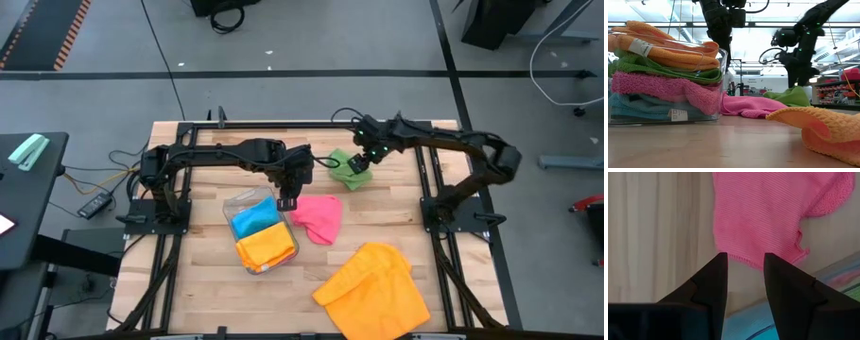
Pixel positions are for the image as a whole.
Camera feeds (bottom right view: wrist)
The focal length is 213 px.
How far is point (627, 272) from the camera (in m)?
0.25
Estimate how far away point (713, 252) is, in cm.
25.1
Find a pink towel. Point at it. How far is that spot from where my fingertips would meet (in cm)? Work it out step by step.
Where the fingertips would meet: pixel (750, 265), depth ≈ 11.0 cm
Pink towel: pixel (771, 200), depth ≈ 21.4 cm
Ahead = object depth − fingertip depth = 21.4 − 11.0 = 10.4 cm
Right of the fingertips ≈ 3.2 cm
Down from the fingertips ≈ -4.7 cm
Distance = √(ahead² + right² + down²) = √(10.4² + 3.2² + (-4.7)²) = 11.9 cm
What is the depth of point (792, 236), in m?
0.22
